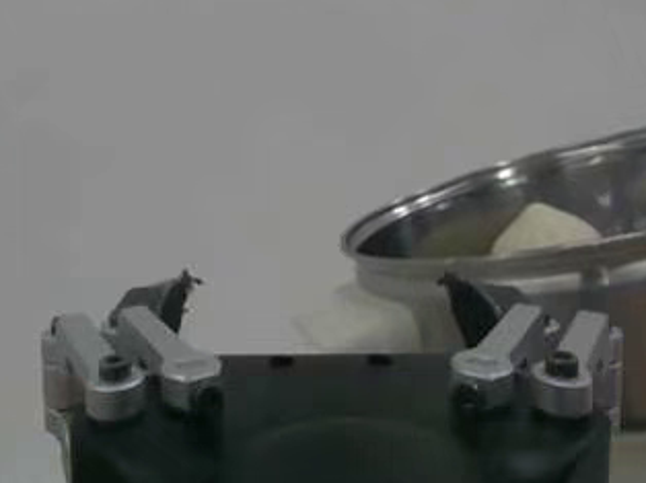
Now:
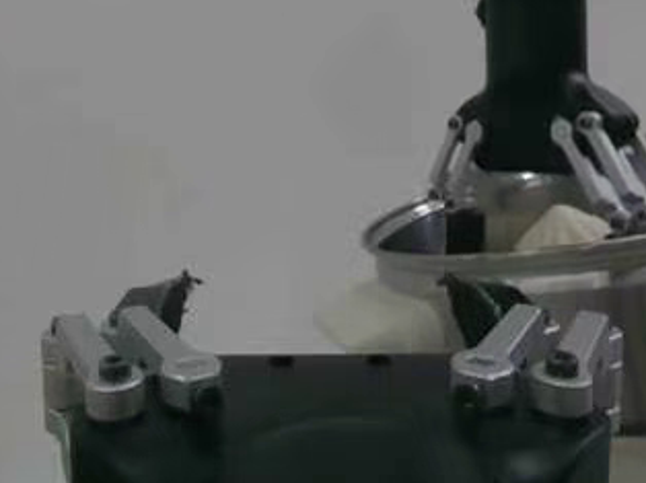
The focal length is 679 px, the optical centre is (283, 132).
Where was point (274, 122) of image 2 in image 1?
[258, 124]
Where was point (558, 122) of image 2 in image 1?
moved
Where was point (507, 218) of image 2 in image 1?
[484, 219]
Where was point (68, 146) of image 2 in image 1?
[52, 153]
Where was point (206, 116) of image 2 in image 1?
[190, 119]
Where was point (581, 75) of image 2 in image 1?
moved
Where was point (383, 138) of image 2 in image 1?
[366, 138]
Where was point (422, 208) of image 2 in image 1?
[401, 210]
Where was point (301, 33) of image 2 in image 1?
[283, 36]
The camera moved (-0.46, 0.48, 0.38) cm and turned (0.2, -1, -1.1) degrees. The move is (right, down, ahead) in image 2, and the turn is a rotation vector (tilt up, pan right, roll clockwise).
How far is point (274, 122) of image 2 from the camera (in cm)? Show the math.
Match in image 1: (258, 124)
Lens distortion: small
Without the rotation = (258, 124) rotated by (-0.2, 1, 1.1) degrees = (270, 126)
Parallax in x = 270 - 274 = -4 px, too small to triangulate
Depth by eye ≈ 69.8 cm
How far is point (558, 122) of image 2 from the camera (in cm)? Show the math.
Match in image 1: it moved, so can't triangulate
Depth by eye ≈ 31.7 cm
